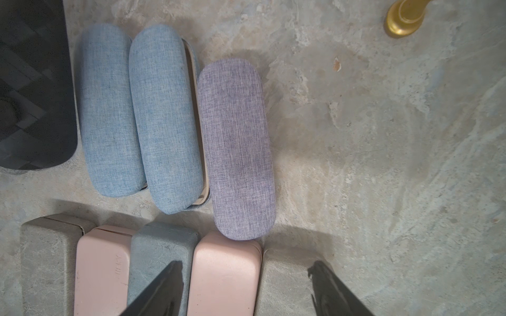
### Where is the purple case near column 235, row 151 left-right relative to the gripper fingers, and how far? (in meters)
0.010 m left

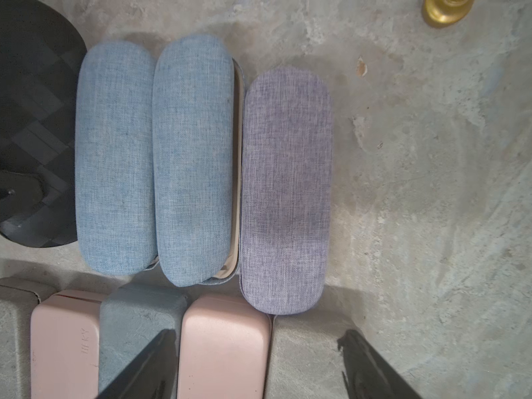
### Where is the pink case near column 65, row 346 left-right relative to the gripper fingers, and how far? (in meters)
0.163 m left

